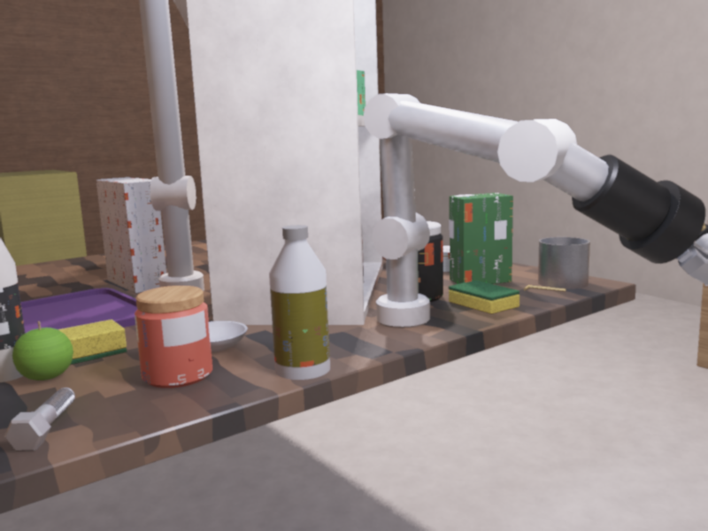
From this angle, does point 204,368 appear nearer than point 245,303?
Yes

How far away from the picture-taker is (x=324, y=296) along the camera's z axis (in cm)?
75.9

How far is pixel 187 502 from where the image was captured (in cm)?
161.5

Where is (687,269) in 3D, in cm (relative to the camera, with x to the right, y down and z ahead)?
(34.5, 0.4, 67.2)

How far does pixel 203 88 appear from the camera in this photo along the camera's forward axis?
915 mm

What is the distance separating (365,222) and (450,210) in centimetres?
20.4

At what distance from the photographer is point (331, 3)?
87.2 centimetres

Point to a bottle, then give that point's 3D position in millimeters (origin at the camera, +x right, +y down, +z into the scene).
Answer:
[299,309], at (-62, 50, 740)

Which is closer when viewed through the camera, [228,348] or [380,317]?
[228,348]

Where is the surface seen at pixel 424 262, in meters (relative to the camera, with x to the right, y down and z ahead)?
(0.114, -0.005, 1.047)

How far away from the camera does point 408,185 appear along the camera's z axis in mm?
914

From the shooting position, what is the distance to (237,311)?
0.98 metres

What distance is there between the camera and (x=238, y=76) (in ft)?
2.97

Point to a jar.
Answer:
(173, 336)

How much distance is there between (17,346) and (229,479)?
106.4 cm

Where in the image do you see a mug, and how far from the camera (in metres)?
(564, 262), 1.115 metres

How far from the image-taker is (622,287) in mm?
1122

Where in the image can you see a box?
(480, 238)

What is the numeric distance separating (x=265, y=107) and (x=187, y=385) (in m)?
0.40

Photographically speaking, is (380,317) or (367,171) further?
(367,171)

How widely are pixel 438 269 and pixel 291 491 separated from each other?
86.6 centimetres
